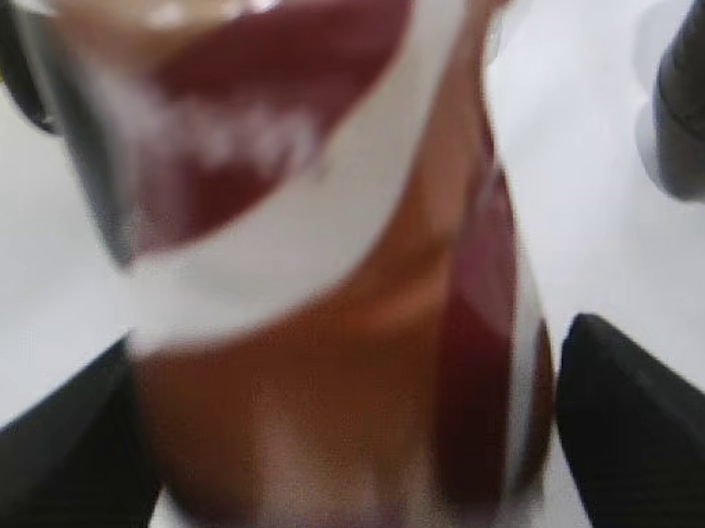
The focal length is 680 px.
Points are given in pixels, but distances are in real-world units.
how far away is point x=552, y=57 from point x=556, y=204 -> About 8.7 cm.
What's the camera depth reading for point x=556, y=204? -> Somewhere near 20.1 cm.
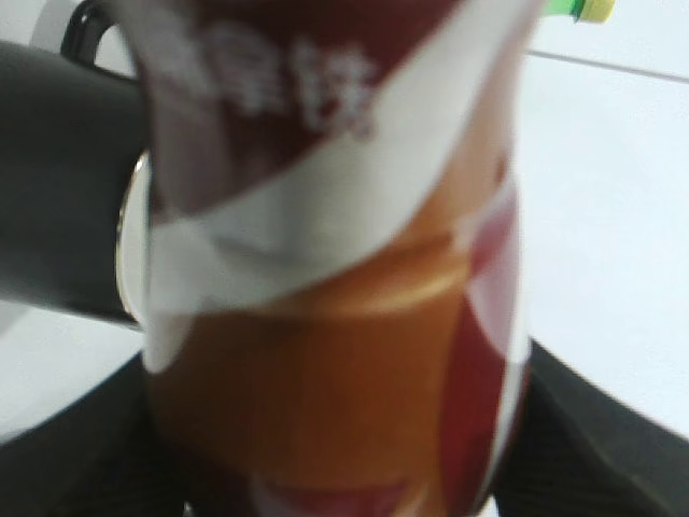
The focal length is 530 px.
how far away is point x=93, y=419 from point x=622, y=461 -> About 7.1 cm.
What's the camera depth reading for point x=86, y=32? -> Somewhere near 20.4 cm.
